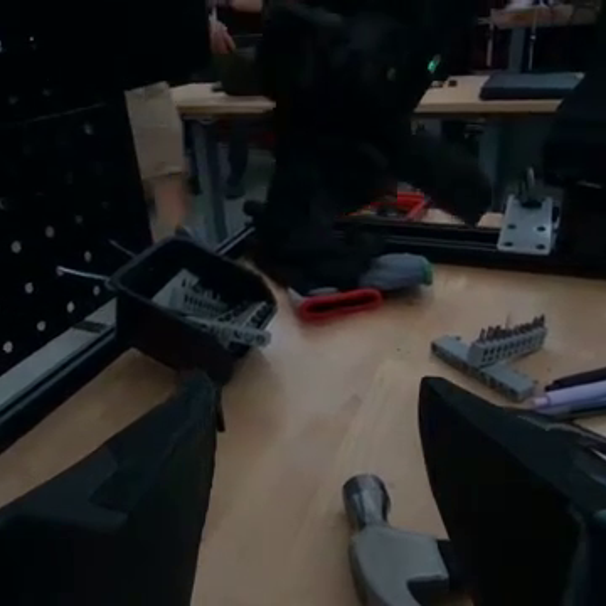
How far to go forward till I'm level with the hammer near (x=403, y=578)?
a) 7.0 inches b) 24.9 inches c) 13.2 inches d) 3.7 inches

d) 3.7 inches

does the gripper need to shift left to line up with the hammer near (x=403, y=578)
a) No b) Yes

a) No

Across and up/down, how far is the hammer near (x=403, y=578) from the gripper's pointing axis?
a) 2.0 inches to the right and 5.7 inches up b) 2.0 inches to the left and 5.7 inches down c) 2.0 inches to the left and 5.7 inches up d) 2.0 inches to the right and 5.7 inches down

d) 2.0 inches to the right and 5.7 inches down

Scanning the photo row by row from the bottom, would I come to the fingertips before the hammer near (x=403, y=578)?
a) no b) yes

a) no

